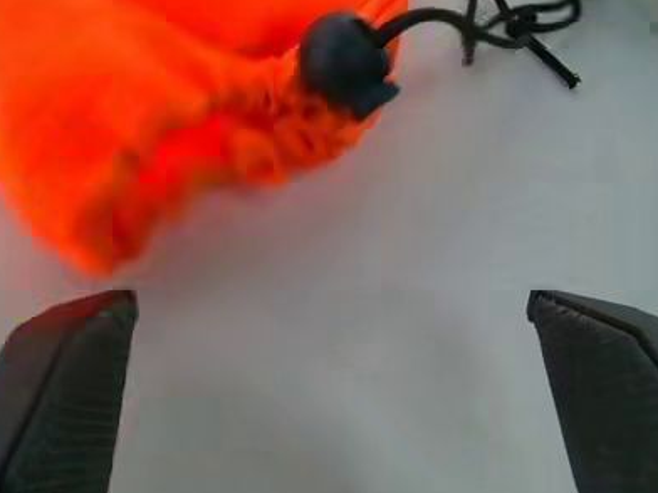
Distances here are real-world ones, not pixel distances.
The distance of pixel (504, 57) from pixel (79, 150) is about 12.5 centimeters.
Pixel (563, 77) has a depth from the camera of 18.4 centimeters.
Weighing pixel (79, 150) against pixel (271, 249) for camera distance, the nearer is pixel (79, 150).
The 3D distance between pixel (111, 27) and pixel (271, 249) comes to 4.9 centimeters.
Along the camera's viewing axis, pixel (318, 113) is 11.5 centimeters out.
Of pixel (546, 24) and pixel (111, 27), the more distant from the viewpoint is pixel (546, 24).
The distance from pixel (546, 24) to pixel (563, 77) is 2.2 centimeters.
